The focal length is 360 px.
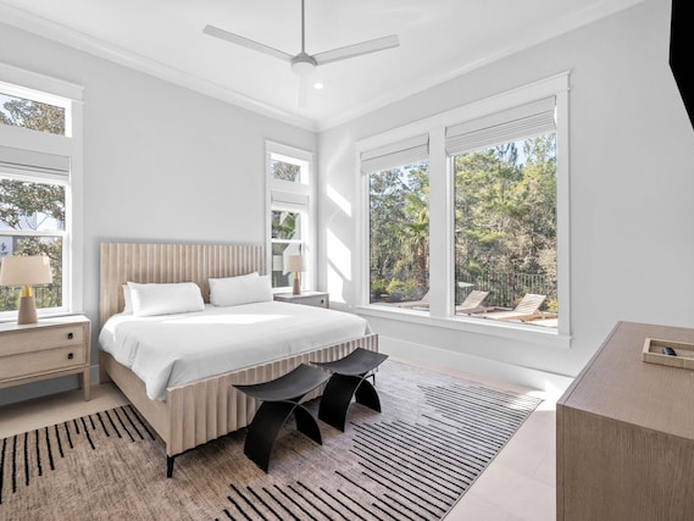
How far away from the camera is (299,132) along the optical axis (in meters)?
5.06

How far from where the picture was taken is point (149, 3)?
8.79 feet

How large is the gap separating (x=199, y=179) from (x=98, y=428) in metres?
2.63

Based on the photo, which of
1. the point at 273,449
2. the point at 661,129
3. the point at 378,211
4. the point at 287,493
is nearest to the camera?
the point at 287,493

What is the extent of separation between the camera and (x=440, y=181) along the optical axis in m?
3.91

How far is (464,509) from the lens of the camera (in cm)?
173

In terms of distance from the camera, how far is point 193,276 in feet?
12.7

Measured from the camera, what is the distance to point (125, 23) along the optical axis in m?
2.94

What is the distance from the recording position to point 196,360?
2.02m

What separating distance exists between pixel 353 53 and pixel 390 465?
8.94 ft

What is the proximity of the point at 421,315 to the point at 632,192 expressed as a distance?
2.20 meters

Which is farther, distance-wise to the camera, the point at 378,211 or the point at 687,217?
the point at 378,211

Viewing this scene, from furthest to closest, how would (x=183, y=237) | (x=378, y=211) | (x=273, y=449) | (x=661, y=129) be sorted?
(x=378, y=211), (x=183, y=237), (x=661, y=129), (x=273, y=449)

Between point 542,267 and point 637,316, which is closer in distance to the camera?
point 637,316

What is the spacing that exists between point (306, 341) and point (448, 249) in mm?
2017

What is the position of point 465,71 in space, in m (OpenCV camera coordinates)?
(1.19, -1.91, 3.66)

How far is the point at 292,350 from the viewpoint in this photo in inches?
99.4

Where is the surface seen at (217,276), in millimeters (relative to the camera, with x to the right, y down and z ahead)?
(-1515, 188, 4085)

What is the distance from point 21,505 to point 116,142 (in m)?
2.97

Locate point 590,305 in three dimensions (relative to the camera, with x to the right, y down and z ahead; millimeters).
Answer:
(1963, 366, 2964)

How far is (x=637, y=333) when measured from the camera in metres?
1.61

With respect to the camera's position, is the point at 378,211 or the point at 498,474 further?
the point at 378,211

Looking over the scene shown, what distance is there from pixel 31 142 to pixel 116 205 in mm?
788
